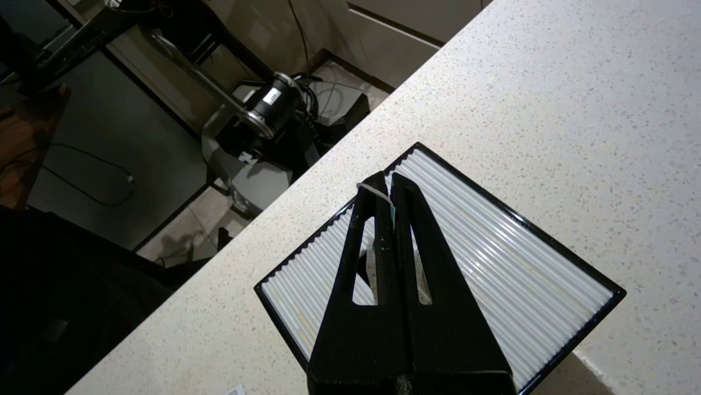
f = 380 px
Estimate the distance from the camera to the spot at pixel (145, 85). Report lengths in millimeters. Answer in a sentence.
From where the picture was taken, the spot at pixel (145, 85) is about 1402 millimeters away.
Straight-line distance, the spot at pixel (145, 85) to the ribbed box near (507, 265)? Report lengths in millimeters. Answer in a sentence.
The 3D distance between the spot at pixel (145, 85) and the ribbed box near (507, 265) comes to 1532 millimeters.
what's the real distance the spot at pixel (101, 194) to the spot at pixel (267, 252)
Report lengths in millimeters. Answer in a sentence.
The direct distance between the spot at pixel (101, 194) and the spot at pixel (267, 252) works out to 1412 millimeters.
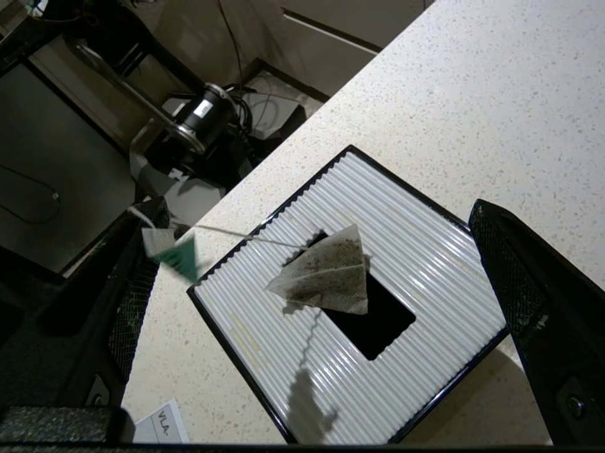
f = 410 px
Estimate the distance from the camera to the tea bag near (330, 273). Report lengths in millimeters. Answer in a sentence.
From where the picture was taken, the tea bag near (330, 273) is about 205 millimeters away.
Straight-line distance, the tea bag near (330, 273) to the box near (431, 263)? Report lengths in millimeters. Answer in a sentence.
The 3D distance between the tea bag near (330, 273) and the box near (431, 263) comes to 49 millimeters.
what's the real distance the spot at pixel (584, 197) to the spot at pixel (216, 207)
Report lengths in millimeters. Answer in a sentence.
The direct distance between the spot at pixel (584, 197) and the spot at pixel (216, 207) works out to 351 millimeters.
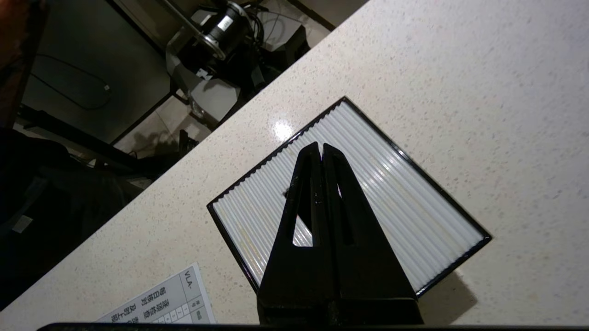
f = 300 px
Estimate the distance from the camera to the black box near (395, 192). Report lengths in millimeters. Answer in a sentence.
From where the picture was taken, the black box near (395, 192) is about 190 millimeters away.
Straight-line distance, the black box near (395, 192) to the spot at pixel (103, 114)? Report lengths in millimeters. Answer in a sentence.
The 3D distance between the black box near (395, 192) and the spot at pixel (103, 114) comes to 1766 millimeters.
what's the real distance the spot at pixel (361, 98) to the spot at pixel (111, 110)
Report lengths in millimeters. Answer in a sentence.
The direct distance between the spot at pixel (361, 98) and the spot at pixel (111, 110) works out to 1600 millimeters.
